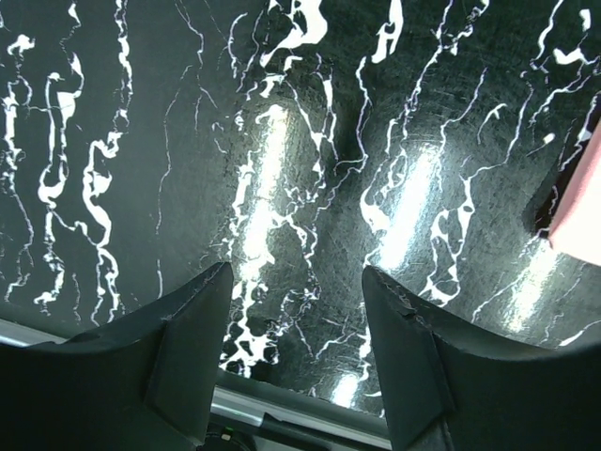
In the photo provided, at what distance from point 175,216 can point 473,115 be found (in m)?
0.227

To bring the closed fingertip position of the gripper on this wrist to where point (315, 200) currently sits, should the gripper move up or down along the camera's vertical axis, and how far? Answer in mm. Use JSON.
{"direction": "up", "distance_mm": 40}

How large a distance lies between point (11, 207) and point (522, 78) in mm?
399

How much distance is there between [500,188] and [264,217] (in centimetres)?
16.8

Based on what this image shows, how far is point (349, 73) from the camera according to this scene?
0.238 meters

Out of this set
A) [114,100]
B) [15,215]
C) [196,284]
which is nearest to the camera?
[196,284]

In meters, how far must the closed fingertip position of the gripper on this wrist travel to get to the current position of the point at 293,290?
0.148

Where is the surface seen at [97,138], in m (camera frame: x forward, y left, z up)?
(0.277, 0.156, 0.069)

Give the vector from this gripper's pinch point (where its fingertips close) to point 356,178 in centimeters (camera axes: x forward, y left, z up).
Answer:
(11.0, -4.0, 5.5)

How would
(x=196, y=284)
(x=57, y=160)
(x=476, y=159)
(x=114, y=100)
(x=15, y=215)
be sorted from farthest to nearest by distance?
(x=15, y=215) > (x=57, y=160) > (x=114, y=100) > (x=476, y=159) > (x=196, y=284)

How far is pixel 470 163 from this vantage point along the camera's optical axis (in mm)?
245

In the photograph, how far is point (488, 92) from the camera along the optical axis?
230mm

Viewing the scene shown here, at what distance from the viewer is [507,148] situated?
23.9 centimetres

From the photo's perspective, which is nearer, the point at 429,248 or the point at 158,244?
the point at 429,248

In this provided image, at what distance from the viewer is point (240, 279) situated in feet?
0.976

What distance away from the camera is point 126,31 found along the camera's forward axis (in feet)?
0.818

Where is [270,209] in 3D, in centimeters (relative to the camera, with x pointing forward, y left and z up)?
(27.5, 2.3, 1.5)

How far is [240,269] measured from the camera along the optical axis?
0.294m

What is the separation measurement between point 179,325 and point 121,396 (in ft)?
0.091

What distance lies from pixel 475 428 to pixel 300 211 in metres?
0.219

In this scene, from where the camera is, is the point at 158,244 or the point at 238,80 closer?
the point at 238,80

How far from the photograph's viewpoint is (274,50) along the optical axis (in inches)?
9.46

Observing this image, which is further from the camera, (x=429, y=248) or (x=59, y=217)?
(x=59, y=217)

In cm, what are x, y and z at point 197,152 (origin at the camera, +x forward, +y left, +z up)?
(26.9, 7.7, 5.6)

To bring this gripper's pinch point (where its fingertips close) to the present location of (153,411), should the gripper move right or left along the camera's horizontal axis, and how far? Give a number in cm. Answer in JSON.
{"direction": "left", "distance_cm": 2.8}

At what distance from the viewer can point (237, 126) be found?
0.851ft

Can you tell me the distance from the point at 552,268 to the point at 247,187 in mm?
228
